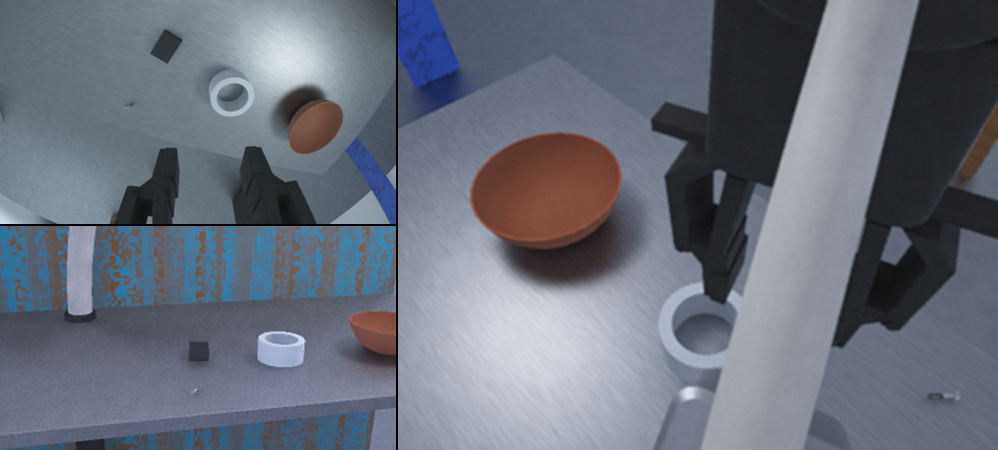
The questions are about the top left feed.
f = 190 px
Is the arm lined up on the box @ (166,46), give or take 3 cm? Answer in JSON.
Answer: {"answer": false}
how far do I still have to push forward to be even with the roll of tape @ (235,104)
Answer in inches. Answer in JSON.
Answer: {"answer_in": 12.5}
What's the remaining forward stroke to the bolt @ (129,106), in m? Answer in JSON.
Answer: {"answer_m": 0.326}
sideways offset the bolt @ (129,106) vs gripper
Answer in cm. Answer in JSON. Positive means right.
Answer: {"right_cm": -18.6}
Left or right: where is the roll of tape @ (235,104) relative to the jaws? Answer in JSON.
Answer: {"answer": "right"}
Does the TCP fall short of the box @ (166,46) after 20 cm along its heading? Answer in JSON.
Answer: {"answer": true}
